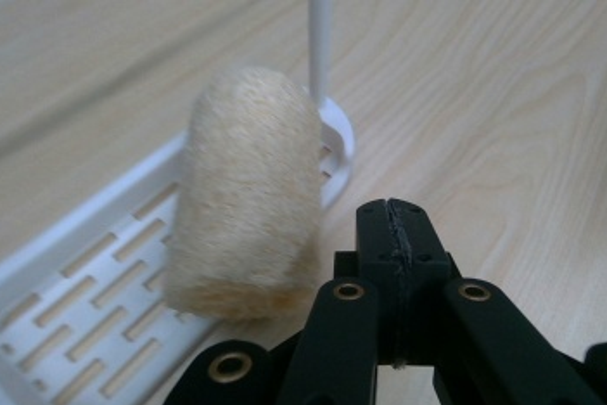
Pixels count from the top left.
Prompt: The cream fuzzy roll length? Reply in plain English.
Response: Looks like 8.9 cm.

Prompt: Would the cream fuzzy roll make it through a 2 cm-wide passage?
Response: No

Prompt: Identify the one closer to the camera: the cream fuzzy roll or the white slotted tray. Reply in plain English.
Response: The nearer one is the cream fuzzy roll.

